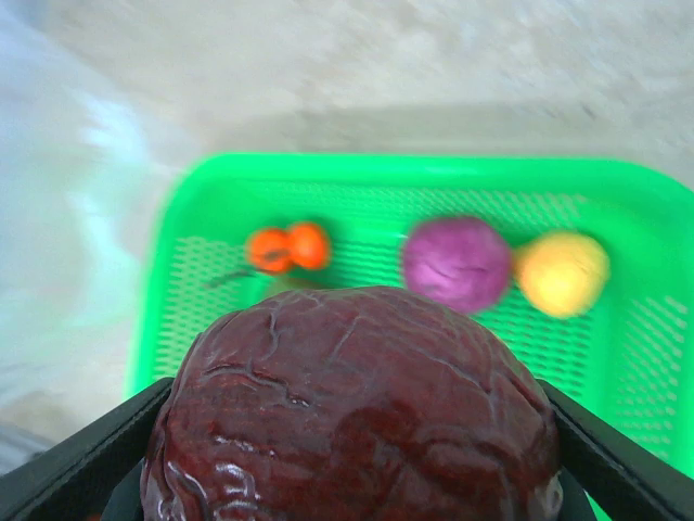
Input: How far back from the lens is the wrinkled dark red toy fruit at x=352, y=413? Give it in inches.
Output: Approximately 2.8 in.
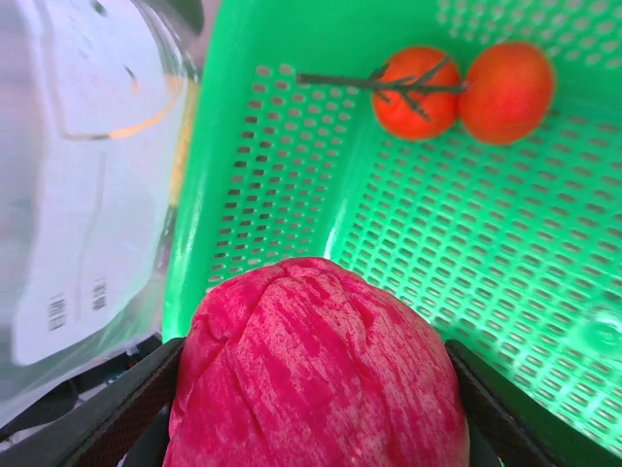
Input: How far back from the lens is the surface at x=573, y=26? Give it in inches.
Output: Approximately 5.3 in.
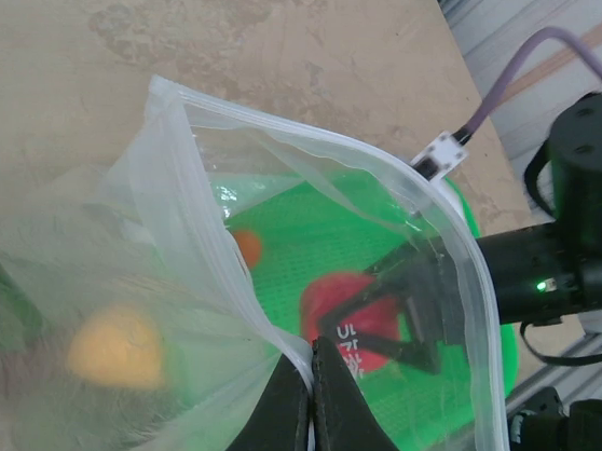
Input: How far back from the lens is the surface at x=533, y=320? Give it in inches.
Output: Approximately 10.1 in.
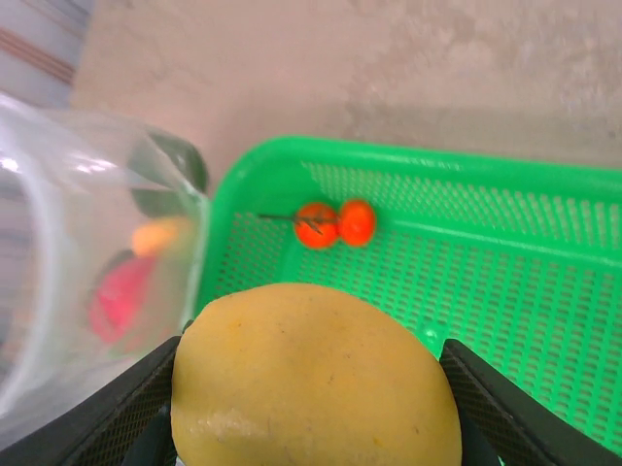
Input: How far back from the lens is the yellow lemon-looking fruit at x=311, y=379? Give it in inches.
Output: Approximately 2.7 in.
